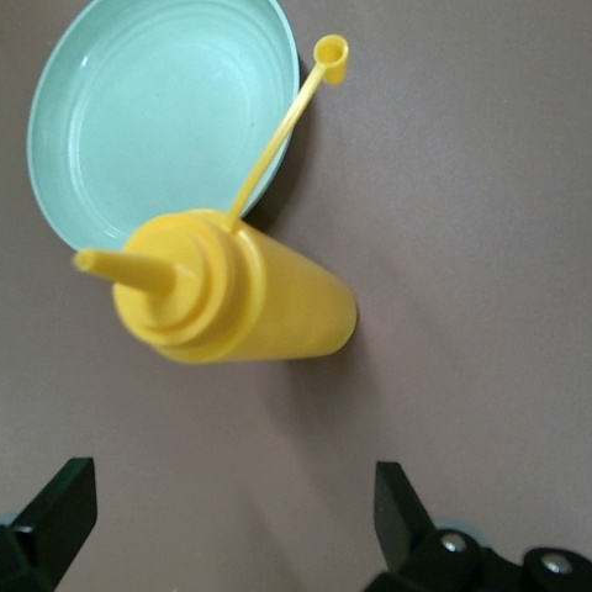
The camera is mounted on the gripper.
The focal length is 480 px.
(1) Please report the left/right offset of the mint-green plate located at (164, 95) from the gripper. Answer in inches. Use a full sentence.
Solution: With respect to the gripper tips, the lateral displacement of the mint-green plate located at (164, 95) is 2.3 inches left.
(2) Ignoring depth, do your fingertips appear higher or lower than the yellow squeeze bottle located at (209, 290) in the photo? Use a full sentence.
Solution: In the photo, the fingertips appear lower than the yellow squeeze bottle located at (209, 290).
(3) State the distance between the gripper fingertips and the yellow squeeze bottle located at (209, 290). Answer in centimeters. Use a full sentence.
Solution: The gap between the jaw tips and the yellow squeeze bottle located at (209, 290) is about 7.2 centimeters.
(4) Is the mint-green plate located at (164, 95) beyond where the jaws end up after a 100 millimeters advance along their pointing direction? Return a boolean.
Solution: True
